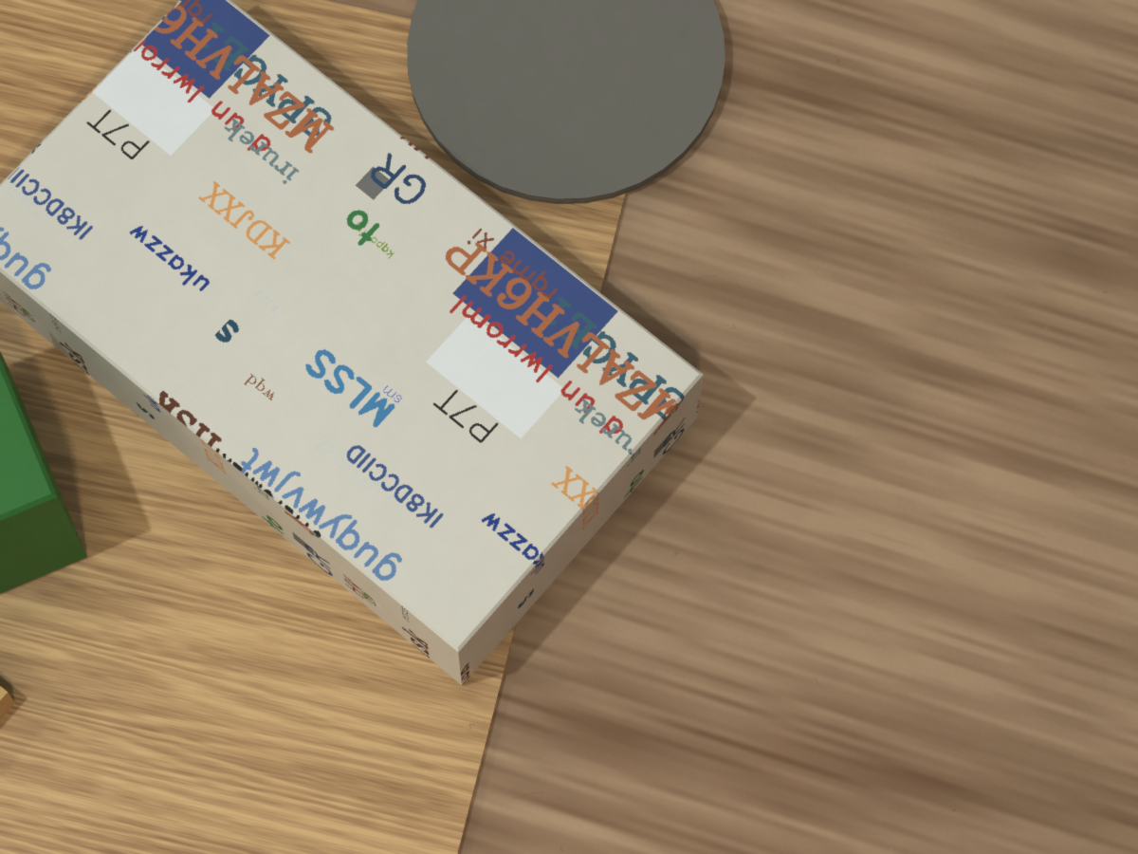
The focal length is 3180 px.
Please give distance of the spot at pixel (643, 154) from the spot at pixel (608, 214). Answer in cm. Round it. 2 cm
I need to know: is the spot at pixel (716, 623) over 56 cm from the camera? yep
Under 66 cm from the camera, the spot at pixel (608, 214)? nope
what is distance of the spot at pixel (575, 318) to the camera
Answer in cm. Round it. 84 cm
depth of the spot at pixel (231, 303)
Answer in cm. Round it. 84 cm
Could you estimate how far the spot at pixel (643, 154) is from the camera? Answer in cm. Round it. 89 cm
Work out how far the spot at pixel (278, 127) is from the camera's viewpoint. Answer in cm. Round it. 86 cm
